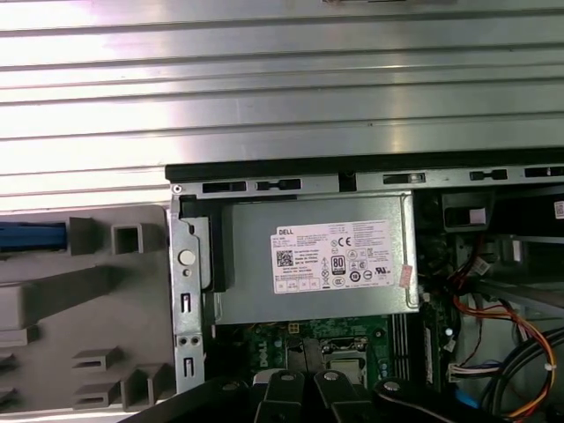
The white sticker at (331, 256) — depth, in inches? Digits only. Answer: 8.8
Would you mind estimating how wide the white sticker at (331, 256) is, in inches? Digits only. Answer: 1.6
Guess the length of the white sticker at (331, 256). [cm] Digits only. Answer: 7.6
